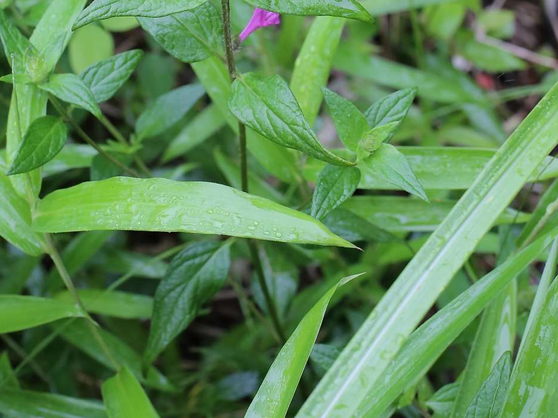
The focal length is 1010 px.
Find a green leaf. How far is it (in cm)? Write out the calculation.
Pixel: (177, 212)
Edge pixels: (41, 201), (348, 244)
Size in pixels = sqrt((348 - 41)**2 + (244 - 201)**2) = 310 px
Real size ~ 9.8 cm
Distance = focal length * real size / size in pixels = 1010 * 9.8 / 310 = 31.9 cm
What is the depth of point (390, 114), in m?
0.336
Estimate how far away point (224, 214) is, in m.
0.313
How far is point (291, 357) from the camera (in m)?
0.319
